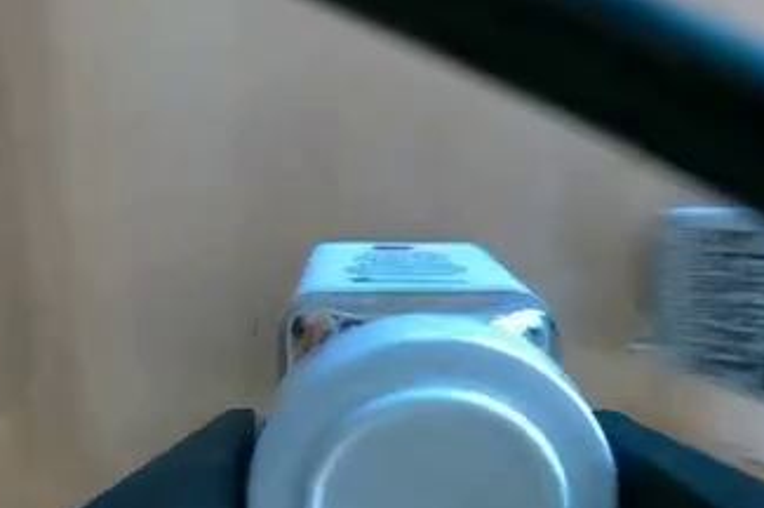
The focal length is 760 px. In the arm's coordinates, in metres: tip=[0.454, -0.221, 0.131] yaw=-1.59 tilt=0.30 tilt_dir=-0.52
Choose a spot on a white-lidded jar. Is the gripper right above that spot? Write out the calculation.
White-lidded jar: pixel (436, 469)
Spot straight below the gripper: (422, 440)
Offset right in the image ≈ -0.004 m
Offset up in the image ≈ 0.003 m
Image right, in the arm's axes = (cos(yaw), sin(yaw)) = (cos(-1.59), sin(-1.59)) = (-0.019, -1.000)
Image up, in the arm's axes = (-sin(yaw), cos(yaw)) = (1.000, -0.019)
Move = offset right × image right + offset up × image up = -0.004 × (-0.019, -1.000) + 0.003 × (1.000, -0.019) = (0.003, 0.004) m
Target = tip + move = (0.454, -0.221) + (0.003, 0.004) = (0.457, -0.217) m
Length of the move = √(0.003² + 0.004²) = 0.005 m
Lined up (within 0.02 m)? 0.005 < 0.02, so yes
